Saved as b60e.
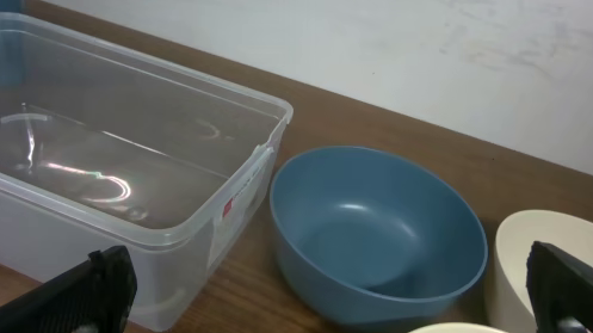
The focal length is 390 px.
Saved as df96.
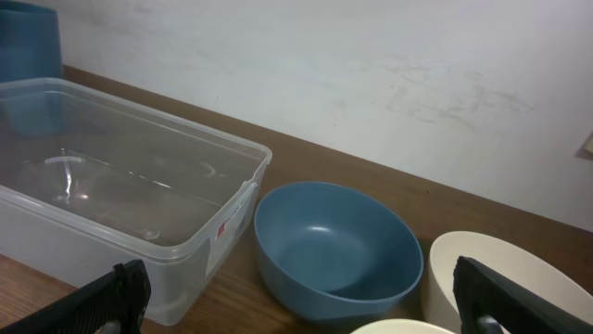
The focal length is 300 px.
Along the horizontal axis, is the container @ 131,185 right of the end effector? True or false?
False
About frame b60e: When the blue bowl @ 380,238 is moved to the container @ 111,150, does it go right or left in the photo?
Left
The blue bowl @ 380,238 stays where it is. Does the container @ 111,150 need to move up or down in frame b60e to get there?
Down
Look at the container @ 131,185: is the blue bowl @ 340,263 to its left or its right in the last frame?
Right
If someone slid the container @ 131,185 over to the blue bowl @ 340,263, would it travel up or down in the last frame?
Down
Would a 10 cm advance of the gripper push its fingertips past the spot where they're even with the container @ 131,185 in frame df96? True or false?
False
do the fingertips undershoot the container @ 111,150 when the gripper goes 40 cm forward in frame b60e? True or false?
False
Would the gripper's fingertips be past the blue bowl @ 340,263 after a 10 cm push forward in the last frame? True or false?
False
